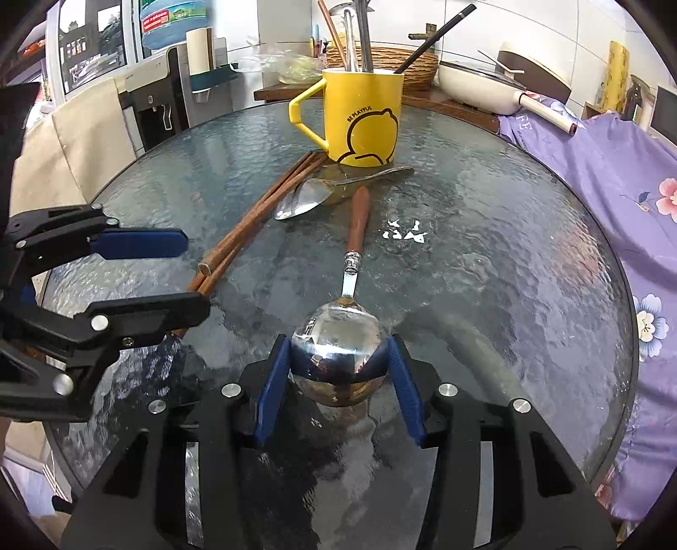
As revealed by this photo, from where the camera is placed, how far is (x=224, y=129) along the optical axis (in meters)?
0.391

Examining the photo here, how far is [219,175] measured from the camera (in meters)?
0.262

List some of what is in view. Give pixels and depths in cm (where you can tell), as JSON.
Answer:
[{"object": "lidded pan", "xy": [486, 85], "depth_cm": 46.7}, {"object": "water dispenser", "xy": [156, 97]}]

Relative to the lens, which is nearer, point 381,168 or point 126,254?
point 126,254

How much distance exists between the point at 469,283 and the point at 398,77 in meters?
0.200

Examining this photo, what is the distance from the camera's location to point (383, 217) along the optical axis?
204 millimetres

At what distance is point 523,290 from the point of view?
153 mm

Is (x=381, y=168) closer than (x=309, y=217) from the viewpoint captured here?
No

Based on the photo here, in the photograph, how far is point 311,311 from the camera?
14.6 centimetres

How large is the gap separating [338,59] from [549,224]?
75.6 cm

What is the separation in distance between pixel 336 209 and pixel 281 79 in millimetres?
857

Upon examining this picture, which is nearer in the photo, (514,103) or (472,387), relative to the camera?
(472,387)

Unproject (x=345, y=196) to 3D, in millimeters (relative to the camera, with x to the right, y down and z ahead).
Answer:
(6, -67, 223)

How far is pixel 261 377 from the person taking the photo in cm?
8.6

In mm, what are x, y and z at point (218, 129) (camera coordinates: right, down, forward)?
(-225, -268, 397)

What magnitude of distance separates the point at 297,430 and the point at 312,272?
0.096 meters

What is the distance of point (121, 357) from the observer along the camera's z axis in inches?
4.66

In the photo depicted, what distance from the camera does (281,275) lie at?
0.163 metres
